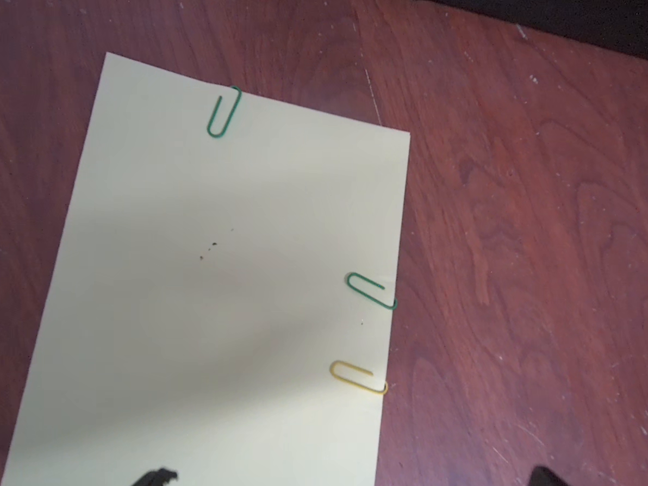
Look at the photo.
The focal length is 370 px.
**Would you say the surface at column 579, row 227 is behind the surface at column 79, row 186, depth-wise, from the camera's view?
[A] Yes
[B] No**
A

**Tell me how far into the scene the green paperclip near column 370, row 290 sits, measured from the camera.
[A] 38.7 cm
[B] 18.0 cm**
B

**Depth estimate for the yellow paperclip near column 357, row 378, please.
[A] 17.0 cm
[B] 6.0 cm
[C] 10.1 cm
[D] 28.6 cm**
A

**How far is the surface at column 157, row 325 from me, looking through this camera?
[A] 16.5 cm
[B] 8.5 cm
[C] 4.3 cm
[D] 2.2 cm**
A

**What's the range from the camera to the surface at column 529, row 463?
[A] 17.2 cm
[B] 33.1 cm**
A

**Is it the surface at column 25, row 93 or the surface at column 516, row 68 that's closer to the camera?
[A] the surface at column 516, row 68
[B] the surface at column 25, row 93**
B

**What's the straight distance from the yellow paperclip near column 357, row 378 over to the green paperclip near column 370, row 290?
[A] 2.8 cm
[B] 4.0 cm**
B

